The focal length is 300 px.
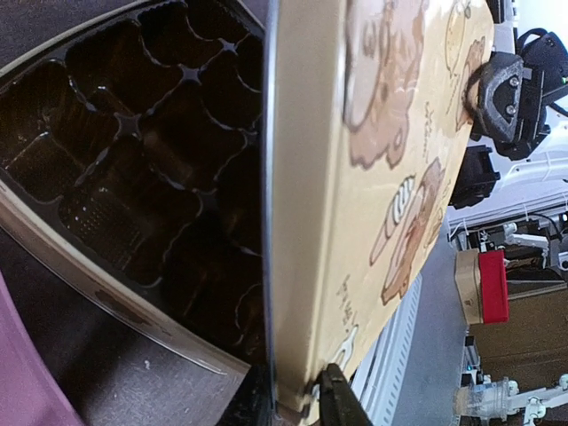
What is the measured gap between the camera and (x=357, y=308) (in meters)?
0.095

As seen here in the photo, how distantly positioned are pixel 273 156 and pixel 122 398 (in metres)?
0.136

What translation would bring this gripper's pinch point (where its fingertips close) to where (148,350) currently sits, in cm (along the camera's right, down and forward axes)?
(-7.3, 1.1, 3.6)

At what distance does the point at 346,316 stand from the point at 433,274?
0.486 metres

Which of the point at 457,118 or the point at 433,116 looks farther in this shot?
the point at 457,118

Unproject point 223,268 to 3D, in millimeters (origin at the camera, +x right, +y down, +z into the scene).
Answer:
(-33, 23, 142)

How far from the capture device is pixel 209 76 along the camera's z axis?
0.465ft

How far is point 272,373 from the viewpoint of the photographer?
3.19 inches

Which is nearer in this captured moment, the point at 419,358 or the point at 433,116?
the point at 433,116

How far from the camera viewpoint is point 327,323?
7.6cm

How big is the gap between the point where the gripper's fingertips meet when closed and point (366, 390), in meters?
0.218

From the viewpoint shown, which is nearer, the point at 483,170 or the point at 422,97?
the point at 422,97

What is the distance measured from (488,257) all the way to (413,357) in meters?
0.408

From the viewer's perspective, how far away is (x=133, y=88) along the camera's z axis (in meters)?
0.119

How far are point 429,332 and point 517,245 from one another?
99.9 cm

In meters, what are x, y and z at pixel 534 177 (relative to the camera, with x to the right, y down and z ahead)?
(0.360, -0.066, 0.338)

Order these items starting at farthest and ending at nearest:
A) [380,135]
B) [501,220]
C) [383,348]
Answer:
[501,220], [383,348], [380,135]

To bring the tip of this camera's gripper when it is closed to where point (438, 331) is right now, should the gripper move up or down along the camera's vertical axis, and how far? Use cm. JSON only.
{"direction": "down", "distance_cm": 14.4}

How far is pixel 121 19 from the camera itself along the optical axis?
3.69 inches

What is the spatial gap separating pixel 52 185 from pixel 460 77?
0.192m

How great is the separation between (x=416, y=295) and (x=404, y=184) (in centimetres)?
37.1

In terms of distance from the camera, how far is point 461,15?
0.090 m

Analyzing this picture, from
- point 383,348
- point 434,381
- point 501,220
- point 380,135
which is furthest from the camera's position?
point 501,220

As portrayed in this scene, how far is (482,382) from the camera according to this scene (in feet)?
2.292

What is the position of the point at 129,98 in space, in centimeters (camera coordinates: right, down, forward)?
(-7.8, -6.0, 12.1)

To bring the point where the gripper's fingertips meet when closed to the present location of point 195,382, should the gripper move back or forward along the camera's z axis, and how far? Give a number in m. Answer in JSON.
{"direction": "forward", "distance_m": 0.049}

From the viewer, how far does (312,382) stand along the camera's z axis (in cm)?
8.2
